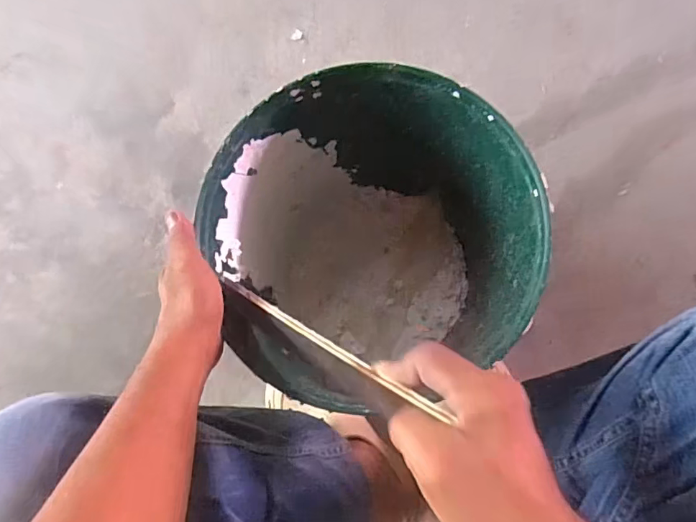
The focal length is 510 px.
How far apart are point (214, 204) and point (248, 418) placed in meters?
0.229

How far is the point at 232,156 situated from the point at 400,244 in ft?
1.103

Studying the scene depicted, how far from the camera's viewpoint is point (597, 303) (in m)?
0.711

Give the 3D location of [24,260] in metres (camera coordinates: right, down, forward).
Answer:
(-0.506, -0.001, 0.789)

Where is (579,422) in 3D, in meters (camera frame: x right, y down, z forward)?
(0.201, 0.141, 0.445)

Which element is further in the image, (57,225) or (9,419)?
(57,225)

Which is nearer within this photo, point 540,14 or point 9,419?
point 9,419

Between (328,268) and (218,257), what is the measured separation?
26.6cm

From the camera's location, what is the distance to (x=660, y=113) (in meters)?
0.724

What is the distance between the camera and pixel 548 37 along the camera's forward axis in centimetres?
75.8

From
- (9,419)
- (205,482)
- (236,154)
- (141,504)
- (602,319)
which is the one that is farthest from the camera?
(602,319)

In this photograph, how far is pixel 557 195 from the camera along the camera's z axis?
74.6cm

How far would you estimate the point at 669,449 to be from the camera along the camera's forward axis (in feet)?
1.121

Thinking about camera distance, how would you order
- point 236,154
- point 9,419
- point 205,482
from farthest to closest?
point 236,154
point 205,482
point 9,419

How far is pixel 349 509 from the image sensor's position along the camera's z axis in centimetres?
55.4

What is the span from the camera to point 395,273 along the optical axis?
72.9 cm

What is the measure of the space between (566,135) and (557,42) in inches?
5.50

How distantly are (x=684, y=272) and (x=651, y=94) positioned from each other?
256mm

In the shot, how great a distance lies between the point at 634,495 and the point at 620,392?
0.084 meters

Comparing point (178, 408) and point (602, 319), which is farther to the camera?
point (602, 319)

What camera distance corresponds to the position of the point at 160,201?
0.791 metres

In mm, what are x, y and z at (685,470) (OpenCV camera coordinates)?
(219, 136, 332)

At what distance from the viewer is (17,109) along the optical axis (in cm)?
81.7
